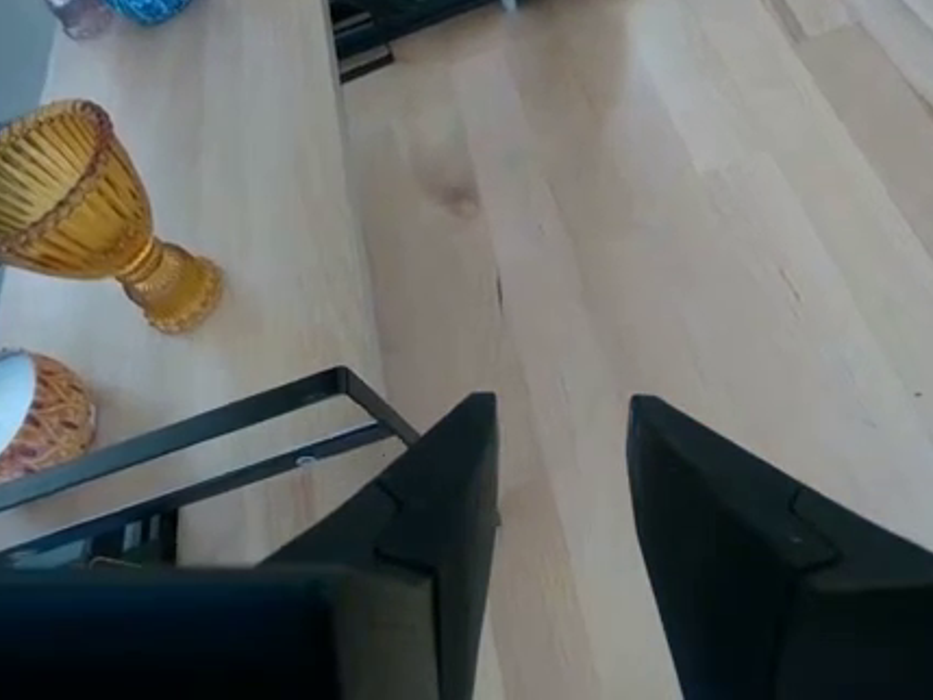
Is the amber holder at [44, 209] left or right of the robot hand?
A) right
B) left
B
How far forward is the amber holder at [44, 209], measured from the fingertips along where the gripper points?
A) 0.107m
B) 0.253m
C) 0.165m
C
